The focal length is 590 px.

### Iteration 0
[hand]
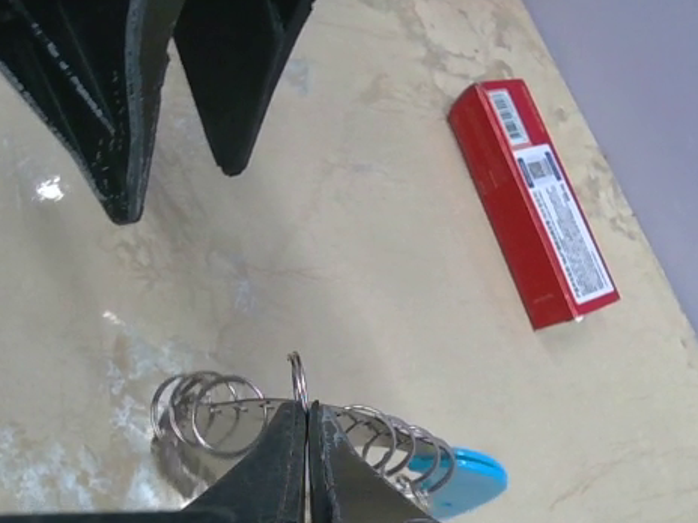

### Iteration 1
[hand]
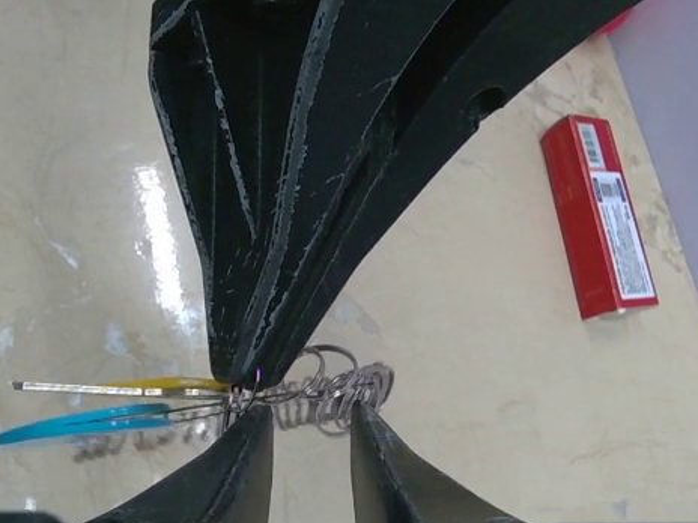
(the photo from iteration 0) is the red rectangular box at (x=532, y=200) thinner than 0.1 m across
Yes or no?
Yes.
